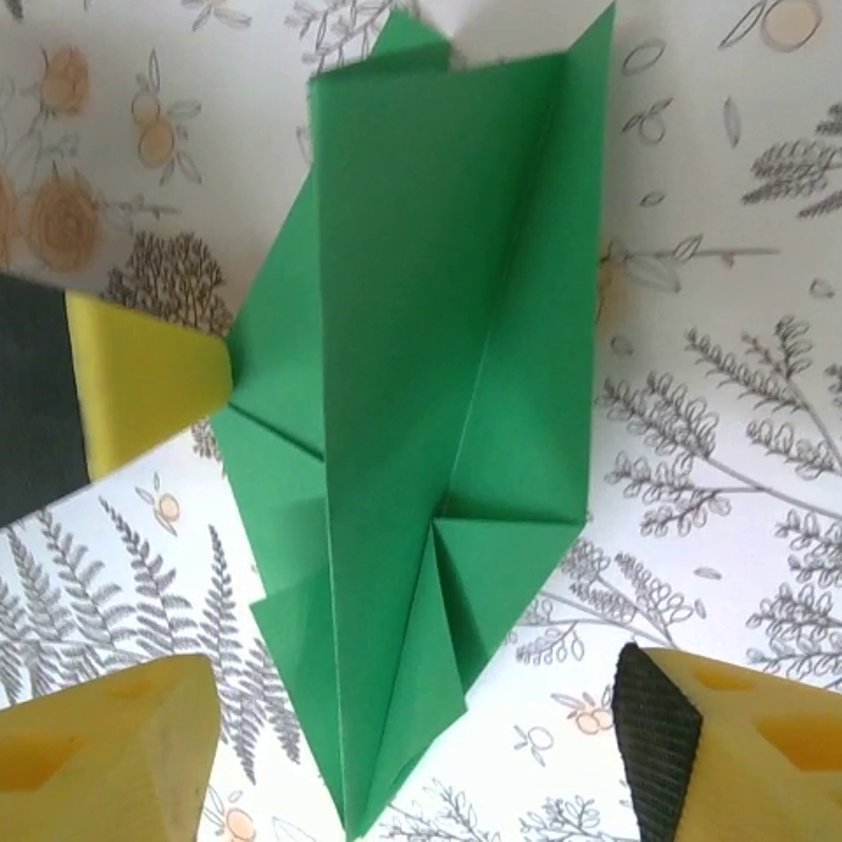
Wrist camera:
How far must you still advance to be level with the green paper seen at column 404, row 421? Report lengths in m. 0.050m
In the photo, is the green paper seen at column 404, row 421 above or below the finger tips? above
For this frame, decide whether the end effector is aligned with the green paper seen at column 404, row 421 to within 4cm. yes
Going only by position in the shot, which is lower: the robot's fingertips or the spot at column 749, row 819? the spot at column 749, row 819
